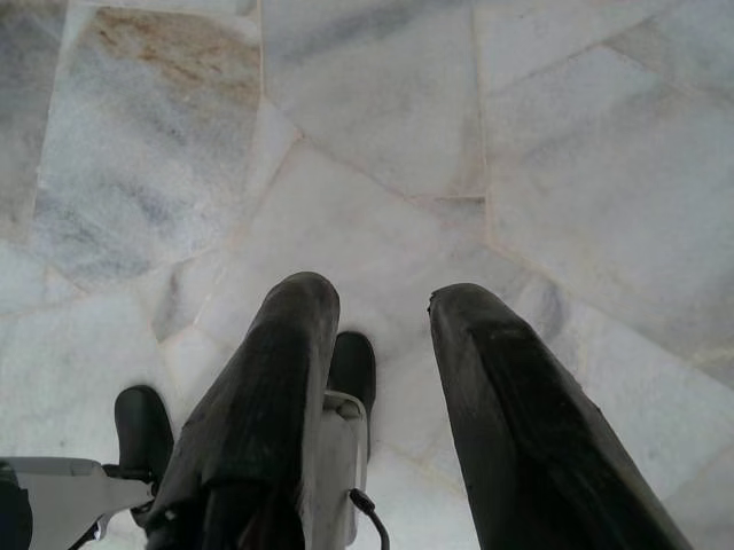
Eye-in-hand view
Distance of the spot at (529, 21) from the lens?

Its depth is about 25.8 in.

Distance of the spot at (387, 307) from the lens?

Its depth is about 25.7 in.

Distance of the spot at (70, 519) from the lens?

Its depth is about 15.6 in.

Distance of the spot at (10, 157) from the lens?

Its depth is about 27.1 in.

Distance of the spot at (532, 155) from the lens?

Its depth is about 25.6 in.

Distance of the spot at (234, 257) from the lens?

Its depth is about 26.2 in.

